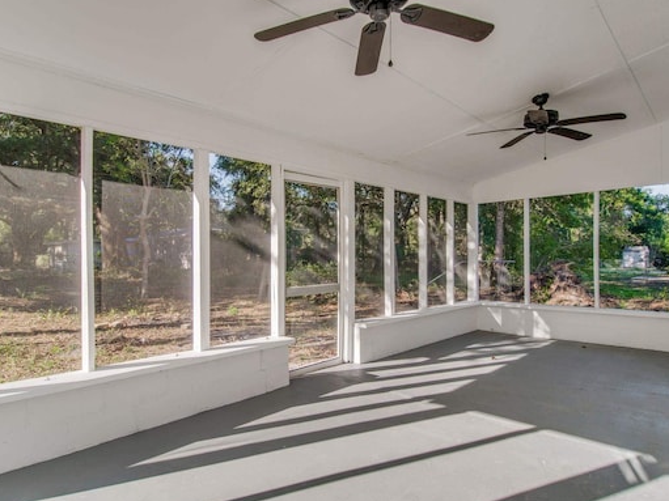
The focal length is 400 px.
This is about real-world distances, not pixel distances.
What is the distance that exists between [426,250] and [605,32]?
3.55 m

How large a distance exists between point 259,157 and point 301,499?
3.03 m

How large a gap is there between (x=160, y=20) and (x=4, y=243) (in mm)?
1784

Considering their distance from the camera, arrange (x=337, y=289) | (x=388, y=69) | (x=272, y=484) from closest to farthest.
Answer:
(x=272, y=484) < (x=388, y=69) < (x=337, y=289)

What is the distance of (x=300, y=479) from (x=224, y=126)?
2983mm

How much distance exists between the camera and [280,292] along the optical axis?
429cm

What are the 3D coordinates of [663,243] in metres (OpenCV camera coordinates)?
(4.56, -0.09, 5.39)

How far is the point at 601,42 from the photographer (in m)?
3.32

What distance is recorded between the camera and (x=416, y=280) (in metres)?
6.09

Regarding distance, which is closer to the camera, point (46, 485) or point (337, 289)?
point (46, 485)

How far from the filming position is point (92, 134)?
3.06m

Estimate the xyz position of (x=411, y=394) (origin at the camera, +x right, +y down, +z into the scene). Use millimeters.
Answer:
(750, 1389, 3832)

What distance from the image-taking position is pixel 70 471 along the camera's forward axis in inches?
101

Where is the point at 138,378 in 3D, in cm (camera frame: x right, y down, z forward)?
(-150, 98, 312)

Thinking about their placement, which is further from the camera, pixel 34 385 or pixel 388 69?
pixel 388 69

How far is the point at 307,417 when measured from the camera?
331cm

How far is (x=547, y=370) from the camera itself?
4.51 m

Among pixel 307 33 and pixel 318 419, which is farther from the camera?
pixel 318 419

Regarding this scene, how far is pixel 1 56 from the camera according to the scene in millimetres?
2605

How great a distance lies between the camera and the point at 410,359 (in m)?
5.17

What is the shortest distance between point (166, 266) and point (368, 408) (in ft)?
7.00

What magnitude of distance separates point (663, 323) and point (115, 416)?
21.4 ft

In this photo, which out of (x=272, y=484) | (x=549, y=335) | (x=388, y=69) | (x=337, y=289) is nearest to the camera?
(x=272, y=484)
